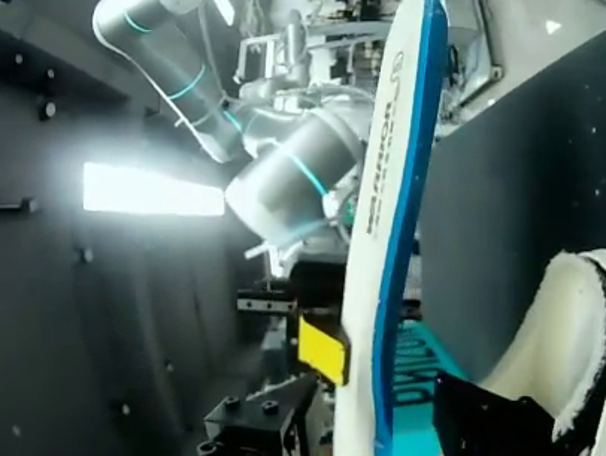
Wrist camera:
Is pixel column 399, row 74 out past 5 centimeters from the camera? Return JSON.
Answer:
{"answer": true}
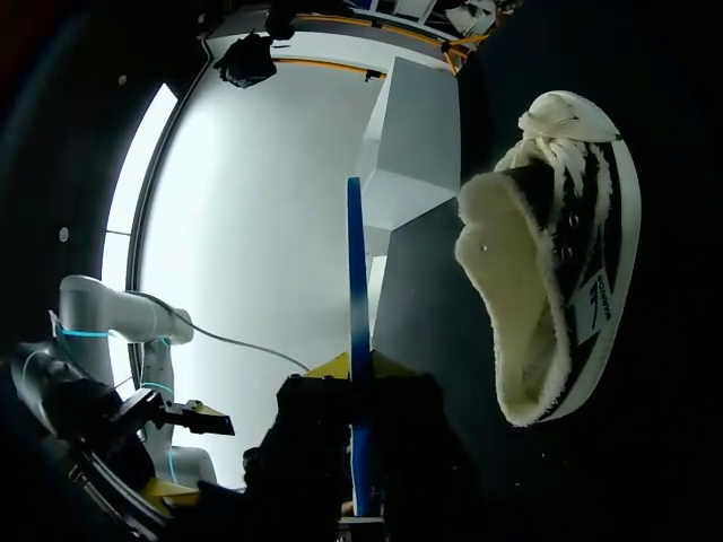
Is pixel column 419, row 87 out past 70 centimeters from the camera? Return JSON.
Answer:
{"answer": false}
